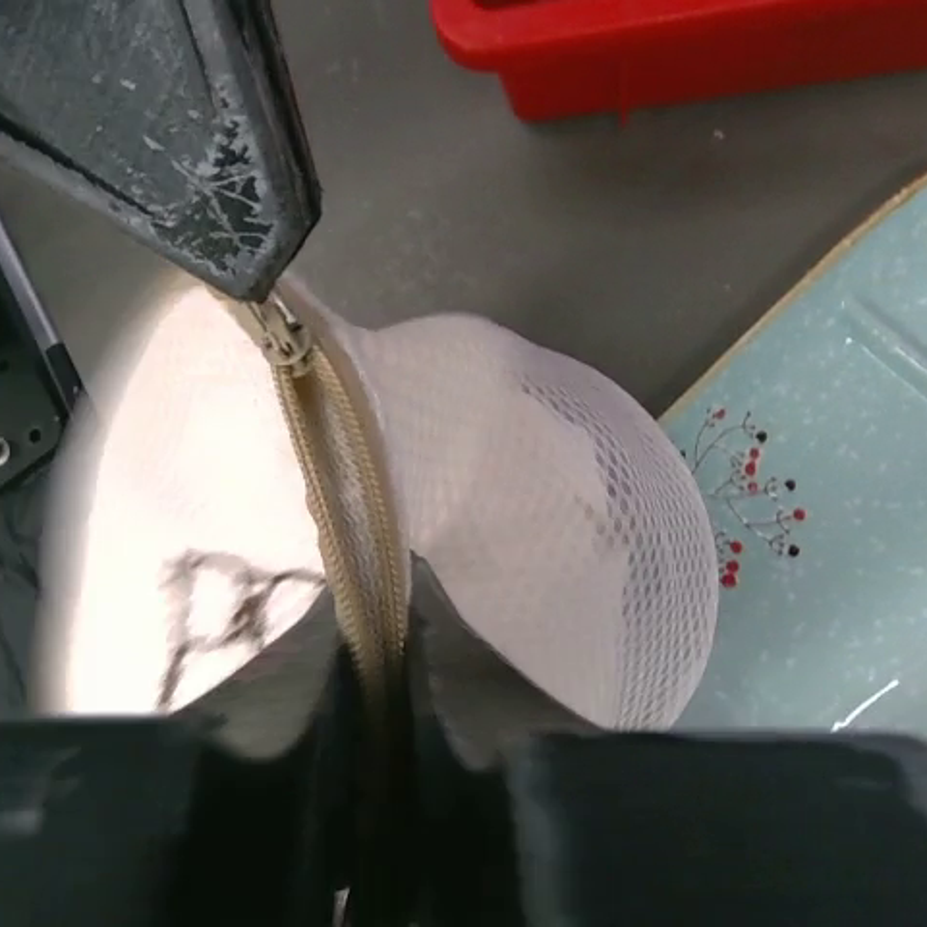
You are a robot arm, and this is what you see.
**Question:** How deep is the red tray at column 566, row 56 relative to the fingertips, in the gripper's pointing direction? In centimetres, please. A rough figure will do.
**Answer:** 17 centimeters

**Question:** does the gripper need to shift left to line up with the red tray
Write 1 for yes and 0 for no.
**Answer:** 0

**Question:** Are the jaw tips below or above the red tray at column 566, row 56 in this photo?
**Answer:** below

